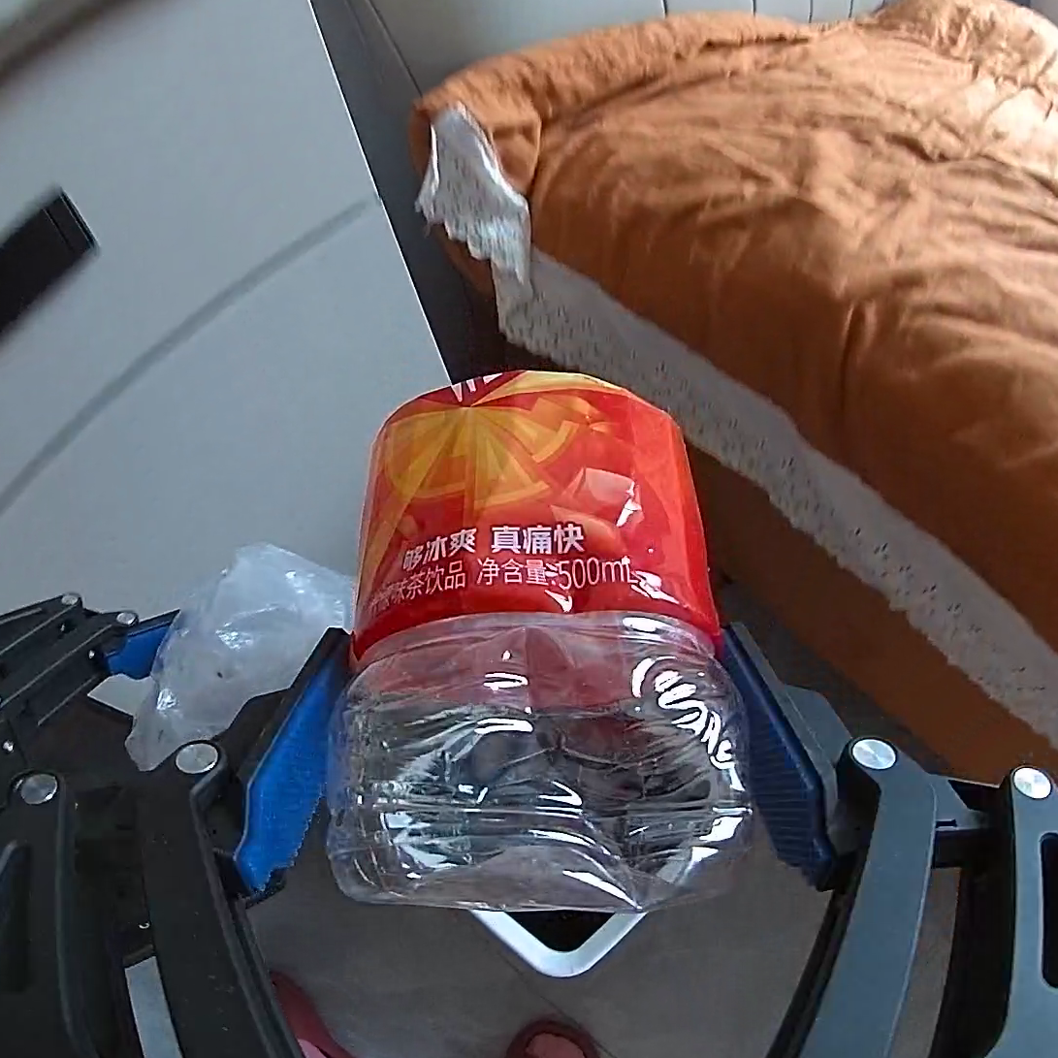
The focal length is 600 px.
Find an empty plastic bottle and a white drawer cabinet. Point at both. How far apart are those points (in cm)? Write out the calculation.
Empty plastic bottle: at (537, 629), depth ~ 8.4 cm
White drawer cabinet: at (80, 261), depth ~ 18.0 cm
Gap in the image plane ~ 21.6 cm
Depth gap = 18.0 - 8.4 = 9.6 cm
Straight-line distance = sqrt(gap in the image plane**2 + depth gap**2) = sqrt(21.6**2 + 9.6**2) = 23.6 cm
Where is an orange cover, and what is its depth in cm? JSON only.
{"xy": [924, 240], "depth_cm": 33.2}
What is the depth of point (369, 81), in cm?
44.2
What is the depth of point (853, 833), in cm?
5.9
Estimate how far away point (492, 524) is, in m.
0.093
